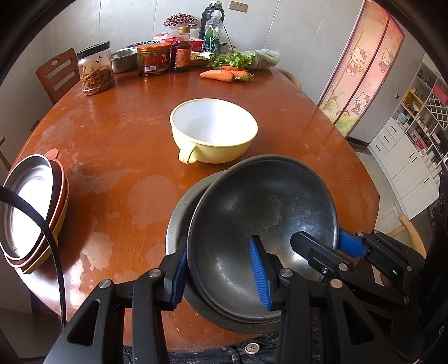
The range from the camera to the handle at (x=187, y=153) is 17.6 centimetres.
The Euclidean distance from the round wooden table at (x=126, y=168) to the handle at (x=187, y=153) measures 9.0 centimetres.
The steel bowl at (x=260, y=213) appears at a camera distance of 14.2 centimetres.
Along the camera's viewing axis, point (x=343, y=112) is 149.4 centimetres out.
Between the steel bowl at (x=260, y=213) and point (x=100, y=271), the distance is 16.7 centimetres.
